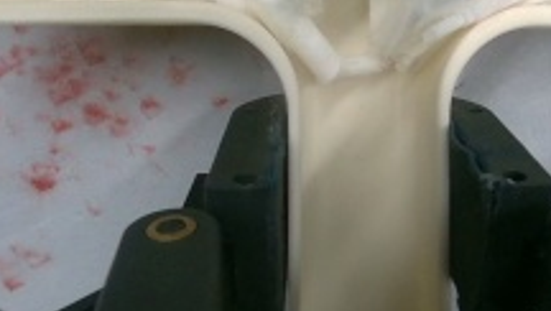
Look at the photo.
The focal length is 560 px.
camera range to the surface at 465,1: 3.4 inches.
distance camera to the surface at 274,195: 2.9 inches.
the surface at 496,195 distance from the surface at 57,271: 3.3 inches.
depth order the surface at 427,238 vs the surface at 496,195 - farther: The surface at 427,238.
